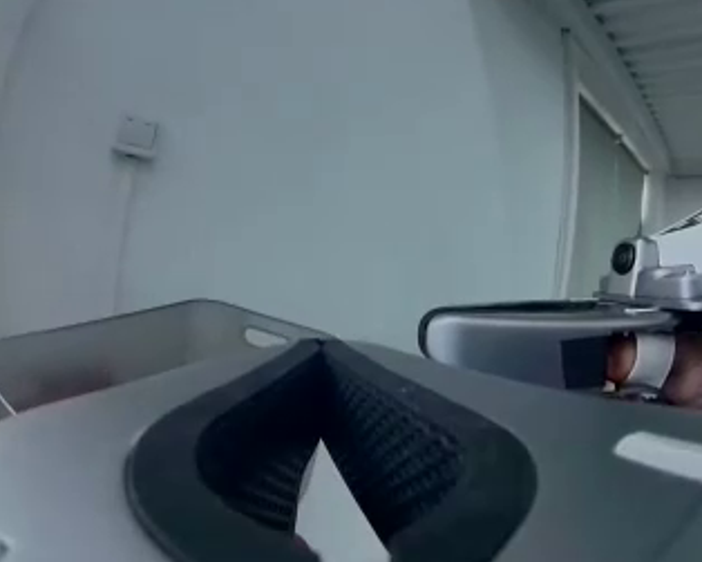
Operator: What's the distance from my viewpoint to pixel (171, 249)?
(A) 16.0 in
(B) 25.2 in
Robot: (B) 25.2 in
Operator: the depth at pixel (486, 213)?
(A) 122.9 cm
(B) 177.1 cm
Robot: (A) 122.9 cm
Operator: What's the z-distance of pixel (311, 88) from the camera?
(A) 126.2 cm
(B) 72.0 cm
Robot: (B) 72.0 cm
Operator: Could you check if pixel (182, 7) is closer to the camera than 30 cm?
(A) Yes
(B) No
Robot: (B) No
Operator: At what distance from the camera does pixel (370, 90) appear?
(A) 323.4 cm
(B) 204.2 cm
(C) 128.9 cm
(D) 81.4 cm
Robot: (D) 81.4 cm
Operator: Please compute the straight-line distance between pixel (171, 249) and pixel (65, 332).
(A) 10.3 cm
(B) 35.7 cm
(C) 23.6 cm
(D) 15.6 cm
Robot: (B) 35.7 cm
